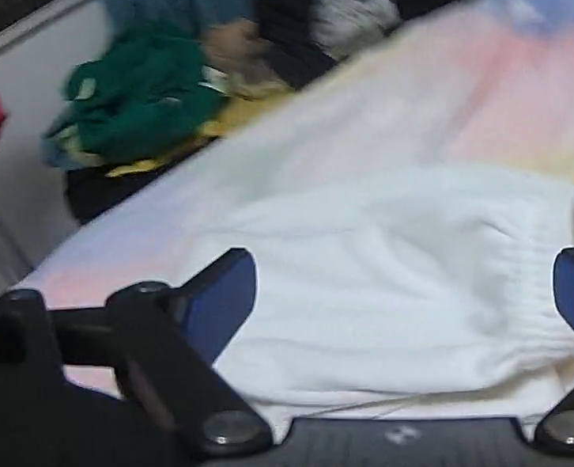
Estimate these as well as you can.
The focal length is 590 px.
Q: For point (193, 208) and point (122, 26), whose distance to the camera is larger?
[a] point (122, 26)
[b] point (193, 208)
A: a
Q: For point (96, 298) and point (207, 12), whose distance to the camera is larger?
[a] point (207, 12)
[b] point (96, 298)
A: a
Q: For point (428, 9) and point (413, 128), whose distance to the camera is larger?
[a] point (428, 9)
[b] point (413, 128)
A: a
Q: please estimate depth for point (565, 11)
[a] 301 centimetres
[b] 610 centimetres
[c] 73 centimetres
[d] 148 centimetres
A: c
